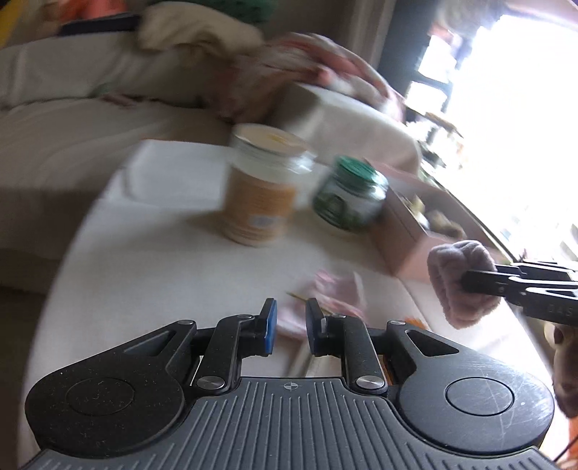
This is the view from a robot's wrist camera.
- Depth reading at the white table at (163, 260)?
- 21.7cm.
- Depth reading at the sock at (459, 286)?
- 18.8cm.
- Depth reading at the orange-labelled jar at (260, 188)?
- 23.2cm.
- Depth reading at the green-lidded jar at (350, 195)?
- 29.9cm.
- Depth reading at the surface at (153, 151)?
- 35.8cm.
- Depth reading at the surface at (103, 264)?
- 18.9cm.
- depth check: the surface at (89, 344) vs the surface at (199, 212), which is farther
- The surface at (199, 212).
